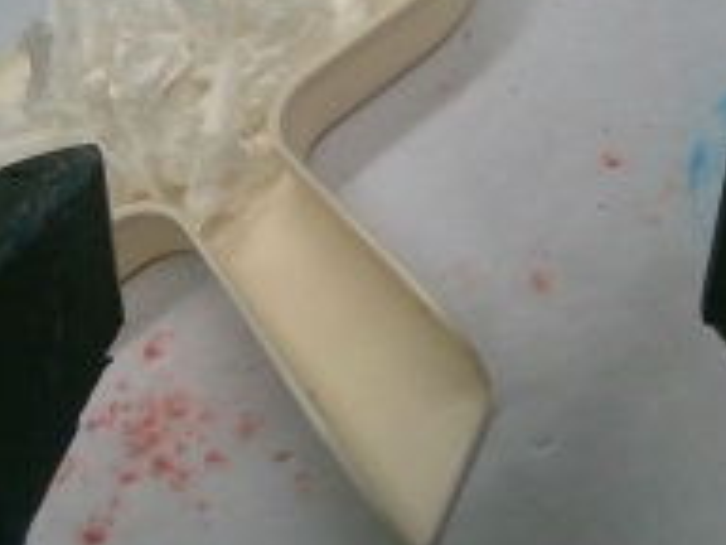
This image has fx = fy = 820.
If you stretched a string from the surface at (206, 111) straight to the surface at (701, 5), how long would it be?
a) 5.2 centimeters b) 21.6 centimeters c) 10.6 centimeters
c
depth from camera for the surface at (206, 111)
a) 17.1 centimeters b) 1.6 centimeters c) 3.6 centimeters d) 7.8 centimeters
a
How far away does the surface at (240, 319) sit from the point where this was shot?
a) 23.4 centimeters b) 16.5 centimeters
b
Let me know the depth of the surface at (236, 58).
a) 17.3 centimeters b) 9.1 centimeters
a
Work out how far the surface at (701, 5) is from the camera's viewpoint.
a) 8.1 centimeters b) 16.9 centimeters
b
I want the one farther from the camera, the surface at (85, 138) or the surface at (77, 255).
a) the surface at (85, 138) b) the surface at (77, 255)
a
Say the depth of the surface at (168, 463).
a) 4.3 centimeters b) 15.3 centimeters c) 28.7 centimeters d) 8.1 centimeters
b
